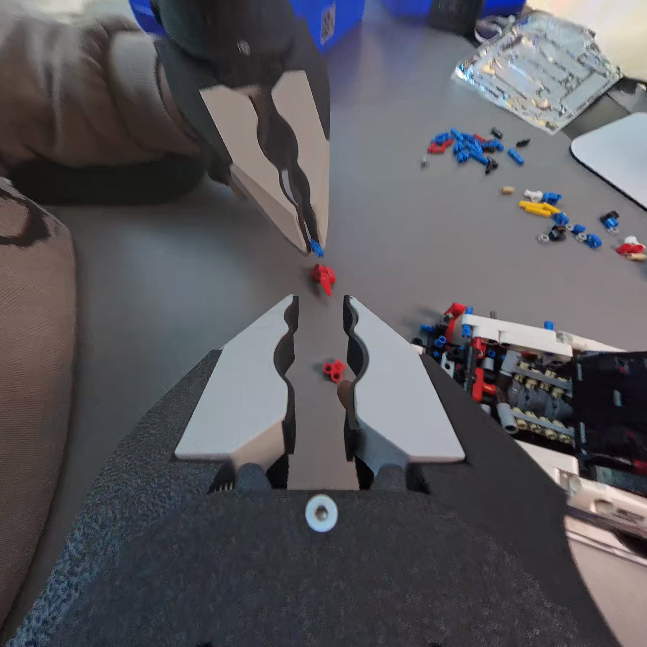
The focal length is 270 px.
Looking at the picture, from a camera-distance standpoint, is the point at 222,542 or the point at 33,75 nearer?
the point at 222,542

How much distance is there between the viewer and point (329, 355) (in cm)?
21.1

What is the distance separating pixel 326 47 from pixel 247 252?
37.7cm

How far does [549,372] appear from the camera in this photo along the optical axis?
0.557ft

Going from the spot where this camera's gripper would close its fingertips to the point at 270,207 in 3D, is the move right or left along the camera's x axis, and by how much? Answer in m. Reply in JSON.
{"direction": "left", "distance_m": 0.031}

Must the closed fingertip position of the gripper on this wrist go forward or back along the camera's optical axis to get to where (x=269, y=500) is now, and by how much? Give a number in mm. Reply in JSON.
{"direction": "back", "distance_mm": 101}

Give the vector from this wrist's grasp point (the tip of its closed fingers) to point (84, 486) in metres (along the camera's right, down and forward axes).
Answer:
(-0.150, 0.117, 0.018)

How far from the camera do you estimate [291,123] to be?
160 millimetres

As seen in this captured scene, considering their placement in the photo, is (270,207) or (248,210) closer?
(270,207)

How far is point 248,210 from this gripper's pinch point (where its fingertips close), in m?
0.172

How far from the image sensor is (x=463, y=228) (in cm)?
26.8

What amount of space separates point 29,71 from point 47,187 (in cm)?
8.9

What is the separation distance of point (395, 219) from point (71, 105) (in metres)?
0.293

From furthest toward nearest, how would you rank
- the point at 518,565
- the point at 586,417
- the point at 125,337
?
the point at 125,337 → the point at 586,417 → the point at 518,565

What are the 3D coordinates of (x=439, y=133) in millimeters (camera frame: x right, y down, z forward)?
(141, -231, 331)

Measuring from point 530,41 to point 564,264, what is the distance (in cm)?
37.1

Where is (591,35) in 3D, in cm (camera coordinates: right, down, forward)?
(38.8, -41.7, 39.3)

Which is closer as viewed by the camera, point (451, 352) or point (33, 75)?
point (451, 352)

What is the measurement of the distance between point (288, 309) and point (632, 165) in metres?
0.445

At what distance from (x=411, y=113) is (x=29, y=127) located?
15.60 inches

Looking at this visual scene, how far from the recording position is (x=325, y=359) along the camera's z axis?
0.209 metres

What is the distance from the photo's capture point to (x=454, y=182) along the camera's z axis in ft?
0.967

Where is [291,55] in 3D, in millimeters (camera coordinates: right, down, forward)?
(-19, -159, 161)

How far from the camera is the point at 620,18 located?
7.048 feet

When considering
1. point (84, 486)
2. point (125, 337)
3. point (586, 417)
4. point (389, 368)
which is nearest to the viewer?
point (389, 368)

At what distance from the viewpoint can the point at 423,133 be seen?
1.082 ft

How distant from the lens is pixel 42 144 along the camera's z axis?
245mm
